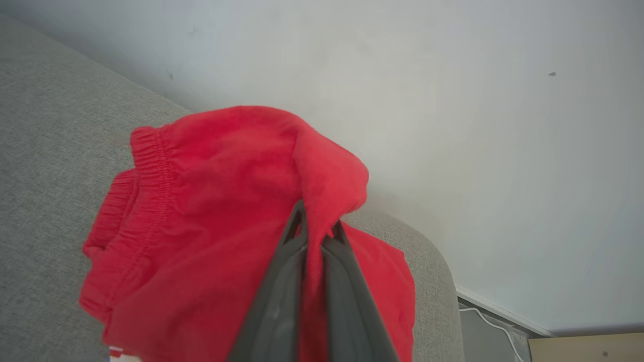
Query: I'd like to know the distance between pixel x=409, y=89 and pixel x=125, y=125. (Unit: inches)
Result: 10.5 in
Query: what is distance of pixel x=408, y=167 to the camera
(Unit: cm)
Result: 36.6 cm
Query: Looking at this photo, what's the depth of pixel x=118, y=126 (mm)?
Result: 133 mm
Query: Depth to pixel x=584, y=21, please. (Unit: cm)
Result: 18.9 cm
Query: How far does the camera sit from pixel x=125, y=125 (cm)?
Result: 13.5 cm
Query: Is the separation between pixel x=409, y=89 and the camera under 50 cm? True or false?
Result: true
